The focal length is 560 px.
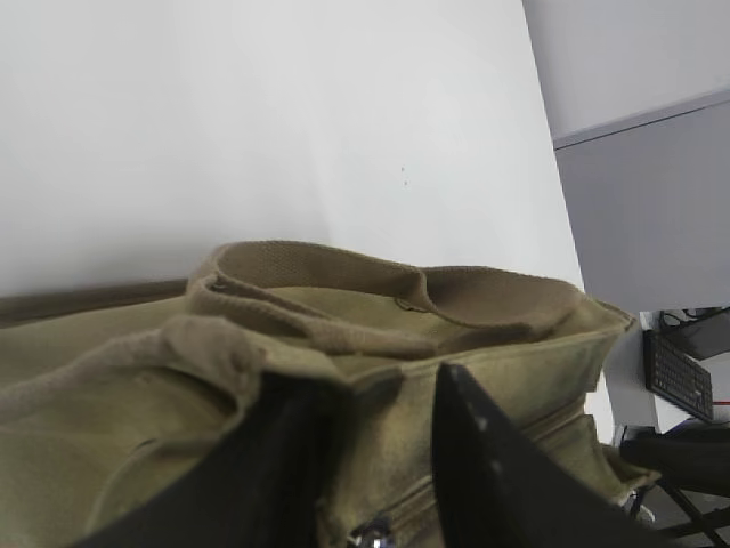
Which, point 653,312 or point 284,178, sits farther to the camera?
point 653,312

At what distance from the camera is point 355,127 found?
428 mm

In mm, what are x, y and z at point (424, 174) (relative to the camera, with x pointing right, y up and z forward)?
(52, 70, 485)

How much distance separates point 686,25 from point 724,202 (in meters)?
0.546

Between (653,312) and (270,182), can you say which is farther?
(653,312)

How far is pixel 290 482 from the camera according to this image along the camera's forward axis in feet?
0.273

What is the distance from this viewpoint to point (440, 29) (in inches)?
20.89

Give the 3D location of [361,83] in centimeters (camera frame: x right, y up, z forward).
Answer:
(-0.3, 13.4, 44.0)

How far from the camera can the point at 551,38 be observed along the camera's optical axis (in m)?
0.722

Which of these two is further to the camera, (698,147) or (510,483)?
(698,147)

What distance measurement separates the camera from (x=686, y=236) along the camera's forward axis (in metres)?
1.100

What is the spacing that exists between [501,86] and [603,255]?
725mm

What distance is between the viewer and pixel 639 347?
48.30 inches

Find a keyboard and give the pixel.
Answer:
[679,377]

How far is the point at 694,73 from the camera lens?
2.079 feet

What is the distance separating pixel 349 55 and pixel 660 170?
89.5cm

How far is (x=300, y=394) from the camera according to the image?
10.0cm

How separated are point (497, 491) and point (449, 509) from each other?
0.033 meters
